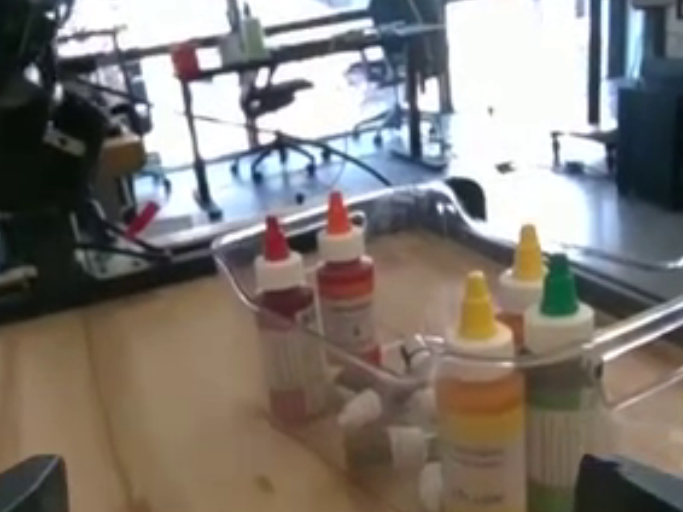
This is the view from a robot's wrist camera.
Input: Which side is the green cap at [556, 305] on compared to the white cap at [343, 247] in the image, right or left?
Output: right
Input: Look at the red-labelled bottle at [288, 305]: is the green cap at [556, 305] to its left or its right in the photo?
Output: right
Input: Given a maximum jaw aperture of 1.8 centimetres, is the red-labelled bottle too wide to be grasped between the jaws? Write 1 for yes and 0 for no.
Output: 1
